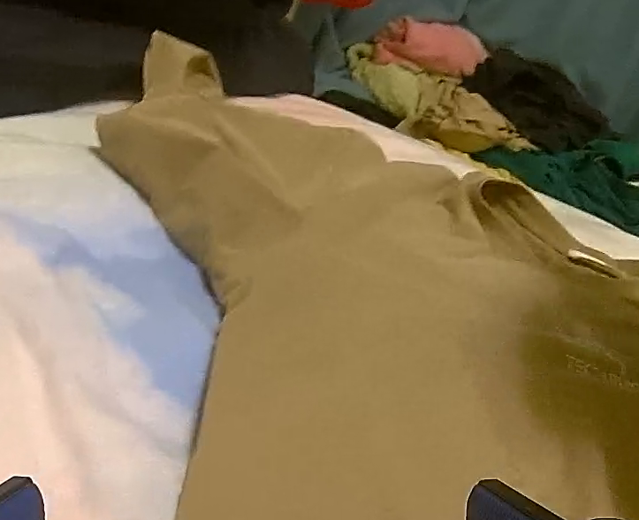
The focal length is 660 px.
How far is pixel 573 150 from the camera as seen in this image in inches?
51.61

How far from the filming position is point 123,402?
0.254m

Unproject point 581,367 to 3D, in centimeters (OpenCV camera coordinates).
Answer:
(16.3, 6.3, 38.3)

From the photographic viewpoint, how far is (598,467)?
316mm

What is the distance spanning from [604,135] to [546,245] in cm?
96.3

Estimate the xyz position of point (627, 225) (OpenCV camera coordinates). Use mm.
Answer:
(598, -77, 1187)

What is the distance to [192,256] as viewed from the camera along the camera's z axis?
0.347 meters

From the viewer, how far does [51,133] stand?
1.265 feet

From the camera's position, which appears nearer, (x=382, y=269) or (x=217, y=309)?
(x=217, y=309)

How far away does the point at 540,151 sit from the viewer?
4.203ft

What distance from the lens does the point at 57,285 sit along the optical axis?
29.2 cm

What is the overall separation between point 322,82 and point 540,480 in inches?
44.32

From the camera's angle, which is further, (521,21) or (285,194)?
(521,21)

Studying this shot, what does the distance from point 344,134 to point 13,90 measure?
0.244 m

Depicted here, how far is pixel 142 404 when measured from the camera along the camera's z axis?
0.256 meters

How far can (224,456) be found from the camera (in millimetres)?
238

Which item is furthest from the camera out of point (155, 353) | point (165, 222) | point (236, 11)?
point (236, 11)

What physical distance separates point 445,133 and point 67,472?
1.090 m

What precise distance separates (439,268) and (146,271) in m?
0.198

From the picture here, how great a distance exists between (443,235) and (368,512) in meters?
0.270

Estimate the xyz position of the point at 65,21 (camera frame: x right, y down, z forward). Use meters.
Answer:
(-0.168, -0.166, 0.406)

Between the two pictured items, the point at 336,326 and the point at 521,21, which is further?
the point at 521,21

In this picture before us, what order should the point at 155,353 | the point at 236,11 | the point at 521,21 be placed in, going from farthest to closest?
the point at 521,21 → the point at 236,11 → the point at 155,353
